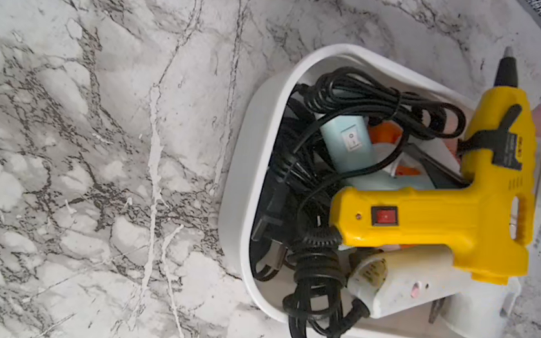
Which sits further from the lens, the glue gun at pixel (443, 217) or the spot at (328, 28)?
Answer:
The spot at (328, 28)
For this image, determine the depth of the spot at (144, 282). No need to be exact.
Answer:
29 centimetres
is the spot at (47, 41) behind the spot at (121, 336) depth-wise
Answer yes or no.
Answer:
No
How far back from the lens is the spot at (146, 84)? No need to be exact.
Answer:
27 centimetres
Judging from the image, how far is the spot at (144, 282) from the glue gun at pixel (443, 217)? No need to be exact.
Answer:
18 centimetres
